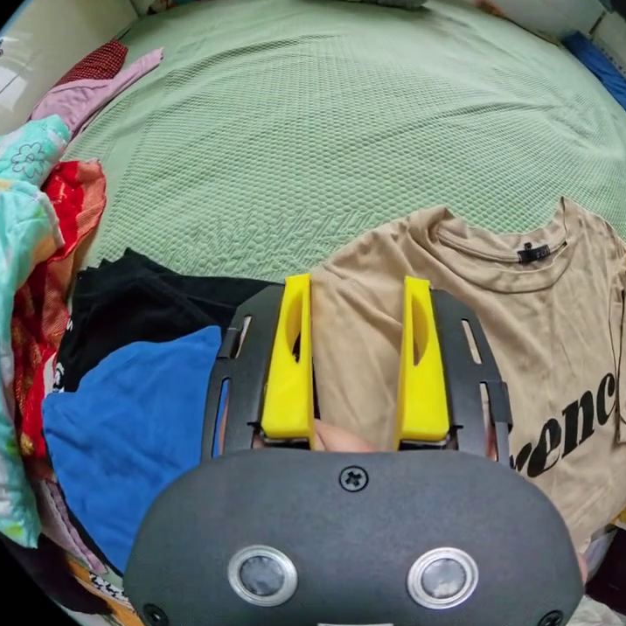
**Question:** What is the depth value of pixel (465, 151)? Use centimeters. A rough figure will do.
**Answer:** about 18 cm

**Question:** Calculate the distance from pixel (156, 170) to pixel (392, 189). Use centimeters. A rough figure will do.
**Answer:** about 26 cm

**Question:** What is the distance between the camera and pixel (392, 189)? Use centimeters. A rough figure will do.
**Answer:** about 18 cm

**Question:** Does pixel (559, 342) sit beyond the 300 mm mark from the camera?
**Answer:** nope

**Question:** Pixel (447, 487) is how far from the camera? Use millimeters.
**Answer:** about 42 mm

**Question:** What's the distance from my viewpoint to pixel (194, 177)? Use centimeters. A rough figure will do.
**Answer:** about 21 cm

